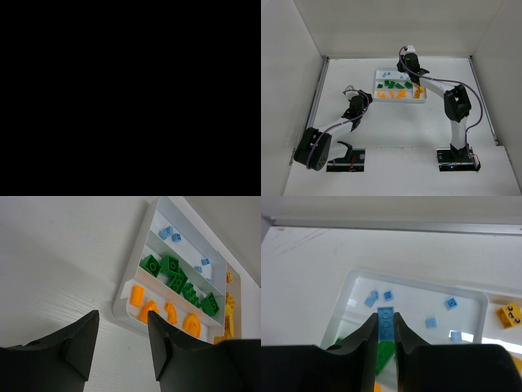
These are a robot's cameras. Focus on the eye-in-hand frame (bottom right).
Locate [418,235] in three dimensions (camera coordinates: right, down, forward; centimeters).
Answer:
(5.9, -13.4, 35.9)

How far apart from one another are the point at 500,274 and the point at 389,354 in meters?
0.24

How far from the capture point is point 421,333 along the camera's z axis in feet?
0.95

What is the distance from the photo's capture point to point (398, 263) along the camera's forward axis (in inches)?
13.76

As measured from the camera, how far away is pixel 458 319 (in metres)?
0.28

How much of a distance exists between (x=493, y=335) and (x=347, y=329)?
26.7 cm

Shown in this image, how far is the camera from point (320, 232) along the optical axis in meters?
0.45

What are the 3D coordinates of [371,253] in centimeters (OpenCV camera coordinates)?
(-4.9, -9.8, 37.9)

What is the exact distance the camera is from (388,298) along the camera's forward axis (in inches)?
12.74

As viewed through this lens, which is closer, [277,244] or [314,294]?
[314,294]

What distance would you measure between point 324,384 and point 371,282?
315 mm

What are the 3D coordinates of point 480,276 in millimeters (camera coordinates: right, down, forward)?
(162, -33, 294)

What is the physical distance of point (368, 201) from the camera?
0.35 meters

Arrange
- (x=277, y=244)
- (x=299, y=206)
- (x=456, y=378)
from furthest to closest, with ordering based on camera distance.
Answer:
1. (x=277, y=244)
2. (x=299, y=206)
3. (x=456, y=378)

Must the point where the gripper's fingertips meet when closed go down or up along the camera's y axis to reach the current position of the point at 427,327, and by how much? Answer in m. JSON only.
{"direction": "down", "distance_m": 0.039}

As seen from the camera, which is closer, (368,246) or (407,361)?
(407,361)

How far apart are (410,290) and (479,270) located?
132 mm

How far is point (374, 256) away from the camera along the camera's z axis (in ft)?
1.23

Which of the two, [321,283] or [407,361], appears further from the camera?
[321,283]

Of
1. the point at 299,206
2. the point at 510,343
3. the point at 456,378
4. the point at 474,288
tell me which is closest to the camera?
the point at 456,378

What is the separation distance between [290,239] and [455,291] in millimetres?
488

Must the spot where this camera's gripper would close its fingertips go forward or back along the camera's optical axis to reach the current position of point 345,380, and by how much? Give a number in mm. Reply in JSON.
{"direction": "back", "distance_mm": 93}

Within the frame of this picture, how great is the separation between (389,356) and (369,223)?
31.9 cm

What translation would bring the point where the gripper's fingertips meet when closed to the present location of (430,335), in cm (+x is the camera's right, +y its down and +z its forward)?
(7.2, 5.2, 13.5)

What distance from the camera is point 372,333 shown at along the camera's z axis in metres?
0.10

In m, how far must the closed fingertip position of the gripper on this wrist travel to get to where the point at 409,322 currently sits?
0.16

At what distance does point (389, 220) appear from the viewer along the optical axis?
0.39 meters
